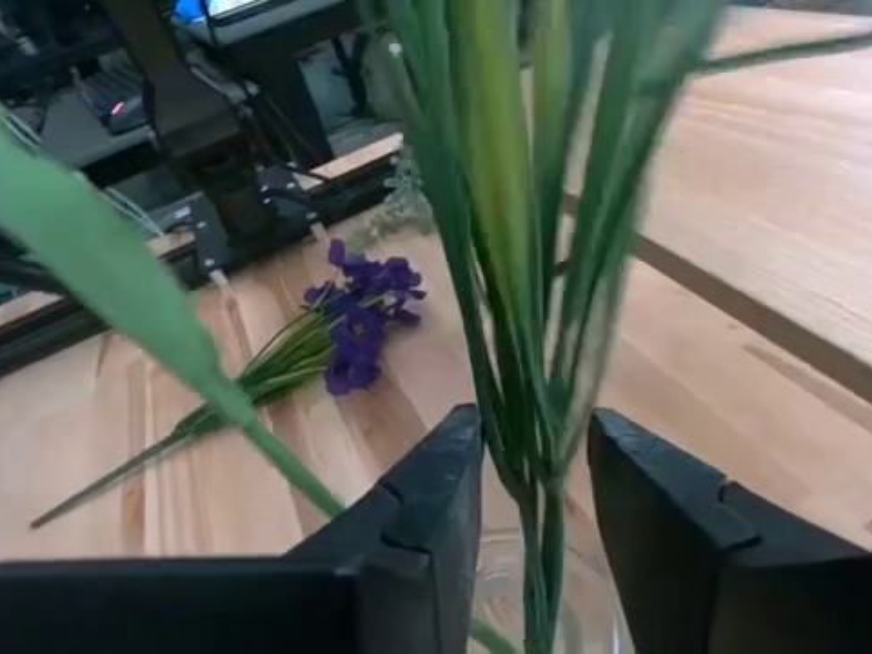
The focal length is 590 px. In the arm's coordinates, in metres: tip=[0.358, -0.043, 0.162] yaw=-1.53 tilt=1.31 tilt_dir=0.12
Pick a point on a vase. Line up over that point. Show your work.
Vase: at (591, 624)
Going straight down, the gripper lands: below the image
Error right in the image ≈ -0.018 m
Error up in the image ≈ 0.049 m
Image right, in the arm's axes = (cos(yaw), sin(yaw)) = (cos(-1.53), sin(-1.53)) = (0.041, -0.999)
Image up, in the arm's axes = (-sin(yaw), cos(yaw)) = (0.999, 0.041)
Move = error right × image right + error up × image up = -0.018 × (0.041, -0.999) + 0.049 × (0.999, 0.041) = (0.048, 0.020) m
Target = tip + move = (0.358, -0.043) + (0.048, 0.020) = (0.406, -0.023) m
Distance to move = √(0.048² + 0.020²) = 0.052 m
Lined up already (within 0.02 m)? 0.052 ≥ 0.02, so no
